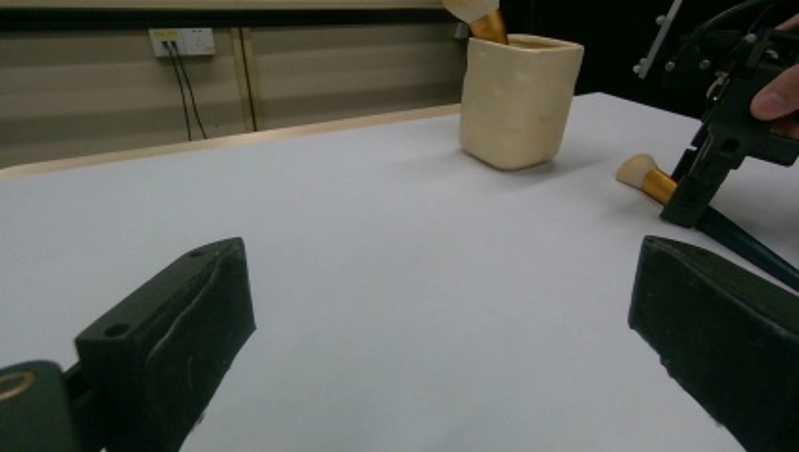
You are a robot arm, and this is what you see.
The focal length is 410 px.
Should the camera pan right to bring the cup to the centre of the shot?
yes

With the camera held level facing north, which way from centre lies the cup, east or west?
east

